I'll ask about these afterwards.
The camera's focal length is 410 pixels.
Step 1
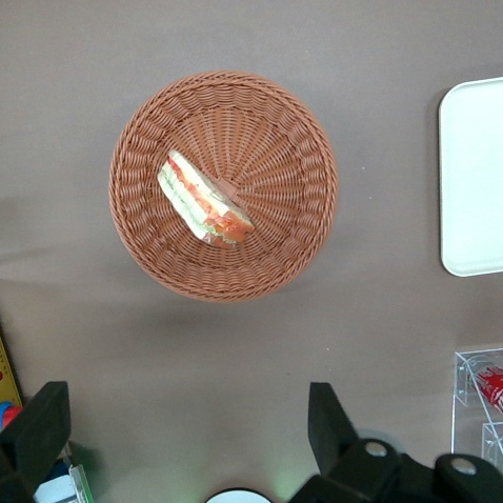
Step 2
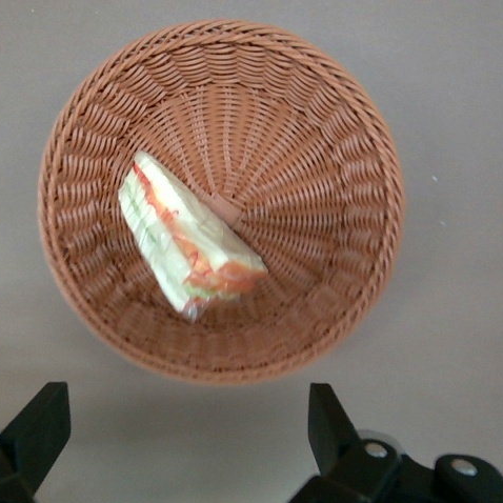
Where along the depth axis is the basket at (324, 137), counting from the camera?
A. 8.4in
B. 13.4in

B.

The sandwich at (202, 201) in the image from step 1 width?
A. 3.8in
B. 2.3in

B.

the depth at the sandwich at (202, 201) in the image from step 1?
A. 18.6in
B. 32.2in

A.

